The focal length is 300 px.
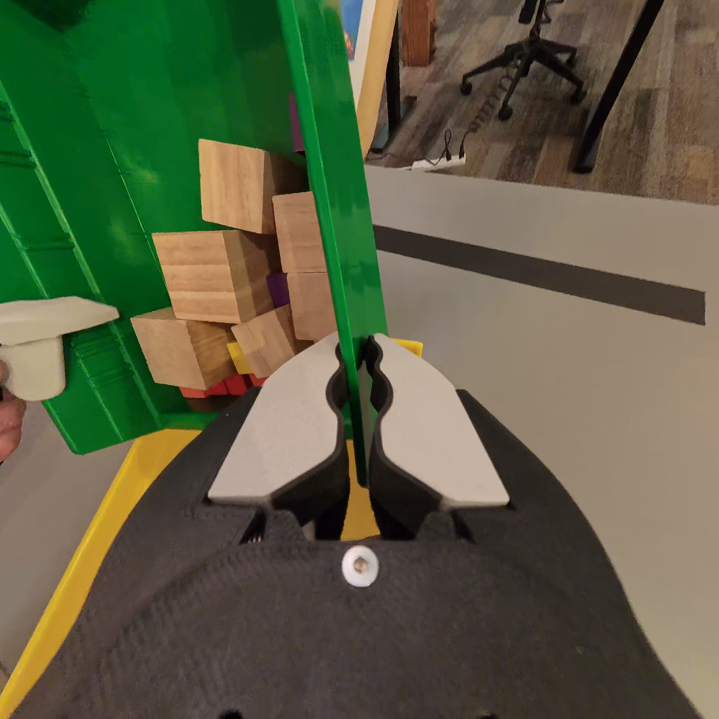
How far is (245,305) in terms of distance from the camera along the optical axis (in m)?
0.174

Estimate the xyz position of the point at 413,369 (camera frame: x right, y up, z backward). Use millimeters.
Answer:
(18, -3, -102)

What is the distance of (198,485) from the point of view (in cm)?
6.5

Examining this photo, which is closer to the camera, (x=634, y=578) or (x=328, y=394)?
(x=328, y=394)

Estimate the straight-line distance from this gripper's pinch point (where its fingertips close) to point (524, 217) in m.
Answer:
0.408

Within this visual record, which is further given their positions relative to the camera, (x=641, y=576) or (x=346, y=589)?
(x=641, y=576)

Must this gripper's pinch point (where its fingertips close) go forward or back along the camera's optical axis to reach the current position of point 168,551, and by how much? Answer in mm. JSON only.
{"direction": "back", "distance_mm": 89}

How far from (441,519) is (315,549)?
25mm

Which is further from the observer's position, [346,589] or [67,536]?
[67,536]

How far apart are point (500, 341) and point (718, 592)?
250 mm

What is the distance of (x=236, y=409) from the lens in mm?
85

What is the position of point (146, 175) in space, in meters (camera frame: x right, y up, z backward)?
(-0.141, 0.122, -0.200)

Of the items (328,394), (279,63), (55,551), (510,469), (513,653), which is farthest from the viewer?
(55,551)

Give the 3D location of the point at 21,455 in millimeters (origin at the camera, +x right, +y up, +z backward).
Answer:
(-416, -118, -372)

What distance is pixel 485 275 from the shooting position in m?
0.388

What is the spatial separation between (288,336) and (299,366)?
84mm

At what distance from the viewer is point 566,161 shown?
1457 millimetres

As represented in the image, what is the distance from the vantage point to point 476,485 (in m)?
0.067

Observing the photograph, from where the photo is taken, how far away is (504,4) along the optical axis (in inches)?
93.38

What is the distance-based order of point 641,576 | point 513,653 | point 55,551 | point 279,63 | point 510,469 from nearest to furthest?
point 513,653, point 510,469, point 279,63, point 641,576, point 55,551

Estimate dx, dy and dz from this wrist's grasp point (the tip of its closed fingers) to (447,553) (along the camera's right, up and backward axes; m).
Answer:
(0.014, -0.043, 0.093)

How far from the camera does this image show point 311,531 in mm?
279

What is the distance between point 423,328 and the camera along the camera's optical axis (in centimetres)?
36.7

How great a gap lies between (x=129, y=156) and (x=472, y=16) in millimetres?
3517

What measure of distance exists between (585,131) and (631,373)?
190.7 centimetres

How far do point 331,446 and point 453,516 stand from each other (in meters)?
0.031

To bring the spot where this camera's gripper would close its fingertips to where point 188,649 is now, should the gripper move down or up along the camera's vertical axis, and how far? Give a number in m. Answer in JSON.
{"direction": "down", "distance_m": 0.049}
